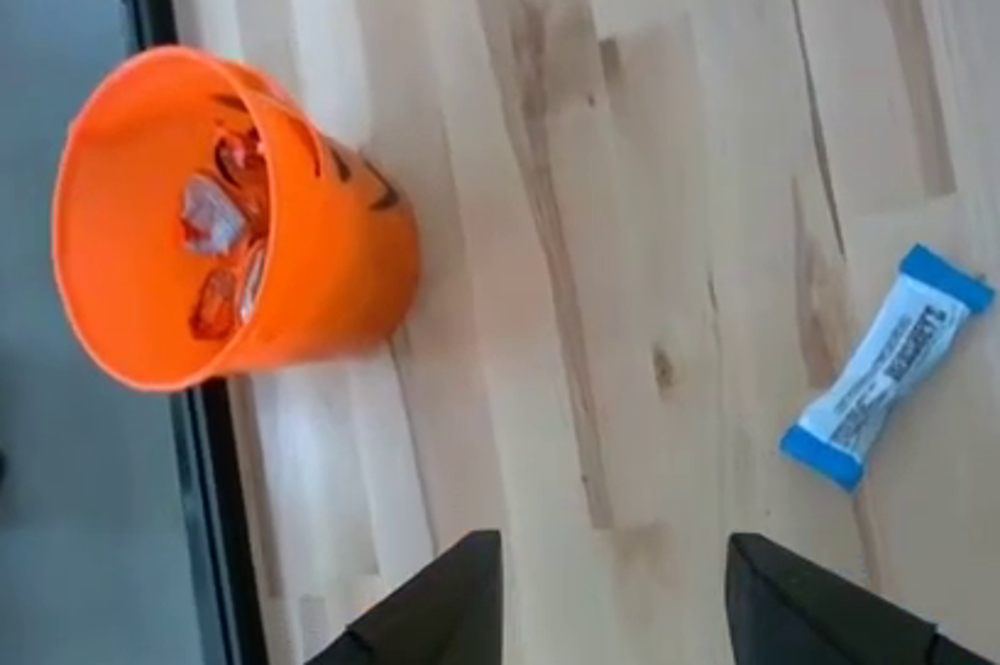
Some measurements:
Does the light blue candy sit on the left-hand side of the gripper in this picture? Return a boolean.
false
Quick check: fingertips to the light blue candy, along the approach axis, how far?
196 mm
